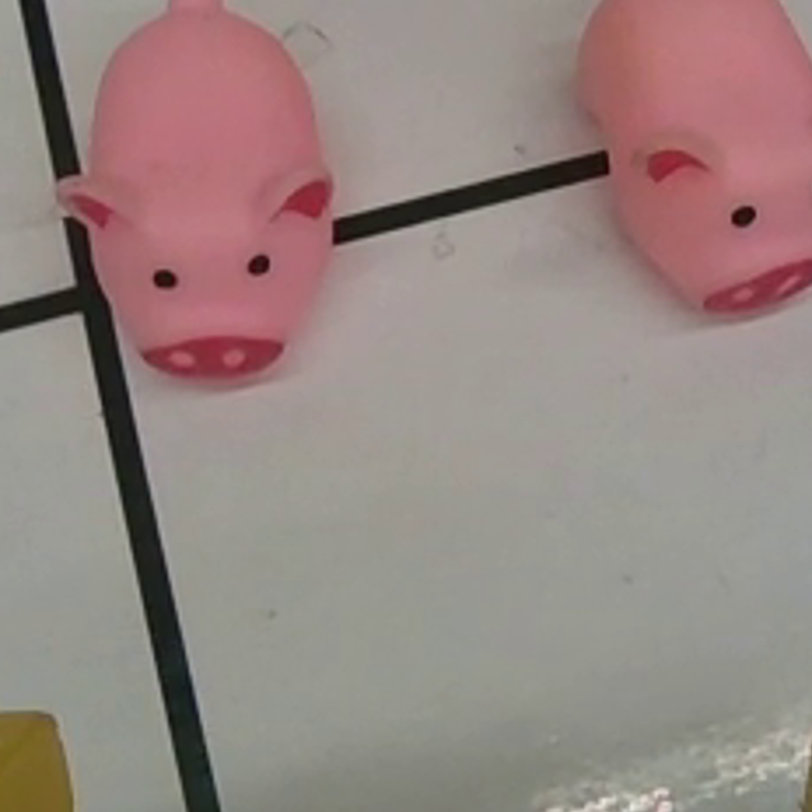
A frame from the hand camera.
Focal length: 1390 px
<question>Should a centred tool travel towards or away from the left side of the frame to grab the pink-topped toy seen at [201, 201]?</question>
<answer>towards</answer>
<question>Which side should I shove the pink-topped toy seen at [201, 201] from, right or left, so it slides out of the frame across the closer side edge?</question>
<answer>right</answer>
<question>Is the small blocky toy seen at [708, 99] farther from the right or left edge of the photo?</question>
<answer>left</answer>
